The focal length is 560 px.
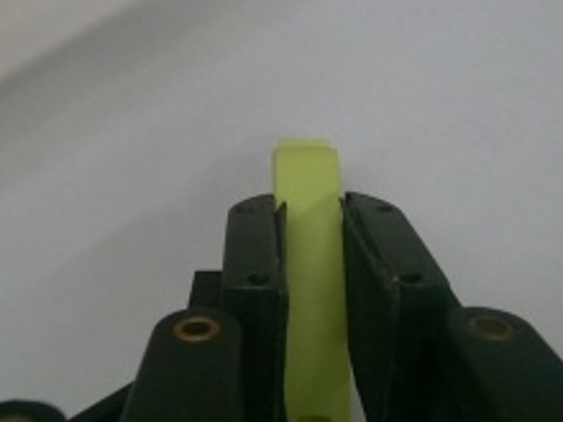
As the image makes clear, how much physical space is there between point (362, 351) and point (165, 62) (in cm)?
9.8

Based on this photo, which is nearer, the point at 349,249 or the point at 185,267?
the point at 349,249

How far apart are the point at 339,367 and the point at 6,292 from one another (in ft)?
0.267

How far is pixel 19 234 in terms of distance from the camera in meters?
0.128

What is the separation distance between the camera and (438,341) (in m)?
0.073

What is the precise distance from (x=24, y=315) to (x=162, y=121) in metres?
0.057

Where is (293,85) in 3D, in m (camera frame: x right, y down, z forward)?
(0.003, -0.033, 0.146)

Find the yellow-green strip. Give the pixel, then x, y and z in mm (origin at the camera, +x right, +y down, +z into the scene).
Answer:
(310,326), at (4, 18, 85)

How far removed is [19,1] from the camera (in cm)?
15.2

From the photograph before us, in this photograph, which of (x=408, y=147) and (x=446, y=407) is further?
(x=408, y=147)

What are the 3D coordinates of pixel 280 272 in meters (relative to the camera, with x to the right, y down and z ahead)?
(0.000, 0.009, 0.078)

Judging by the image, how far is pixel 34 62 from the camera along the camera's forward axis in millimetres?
145

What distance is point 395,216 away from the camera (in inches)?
3.62

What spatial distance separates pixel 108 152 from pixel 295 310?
74 mm

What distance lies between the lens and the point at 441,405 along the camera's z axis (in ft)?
0.241

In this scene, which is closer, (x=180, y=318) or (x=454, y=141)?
(x=180, y=318)

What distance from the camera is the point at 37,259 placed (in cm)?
12.6

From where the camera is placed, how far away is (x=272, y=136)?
0.461 ft
